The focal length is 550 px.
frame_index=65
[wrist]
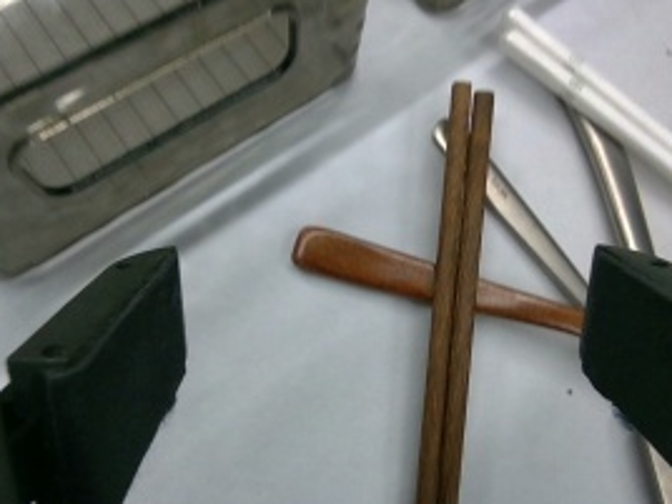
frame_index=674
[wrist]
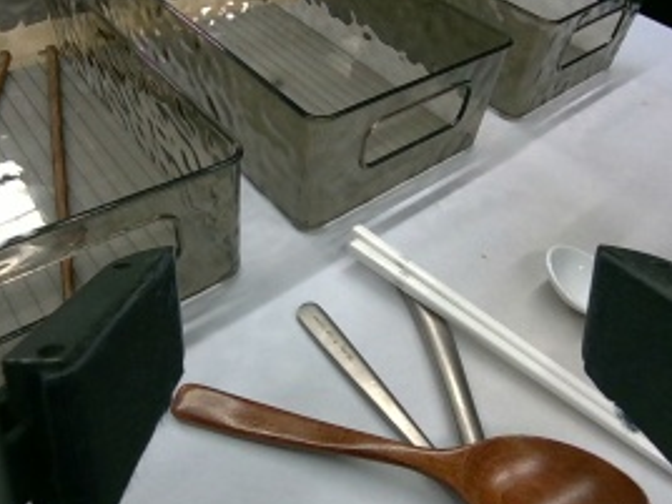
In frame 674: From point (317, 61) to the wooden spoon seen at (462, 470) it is 32 cm.
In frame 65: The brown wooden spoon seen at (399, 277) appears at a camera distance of 18 cm.
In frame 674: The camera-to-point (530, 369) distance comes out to 25 cm.
